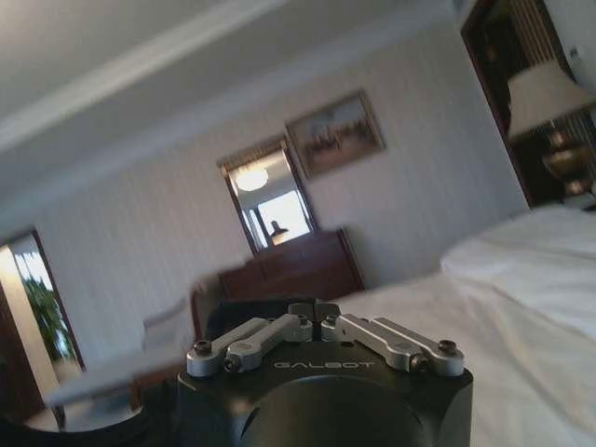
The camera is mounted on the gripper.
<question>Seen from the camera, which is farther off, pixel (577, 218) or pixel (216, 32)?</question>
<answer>pixel (216, 32)</answer>
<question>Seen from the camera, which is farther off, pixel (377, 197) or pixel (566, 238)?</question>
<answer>pixel (377, 197)</answer>
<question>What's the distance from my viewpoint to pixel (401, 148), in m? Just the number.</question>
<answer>3.29</answer>
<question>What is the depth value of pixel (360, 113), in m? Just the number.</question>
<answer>3.34</answer>
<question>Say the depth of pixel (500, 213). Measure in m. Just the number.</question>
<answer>3.15</answer>
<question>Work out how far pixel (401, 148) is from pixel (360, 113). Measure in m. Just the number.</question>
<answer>0.49</answer>
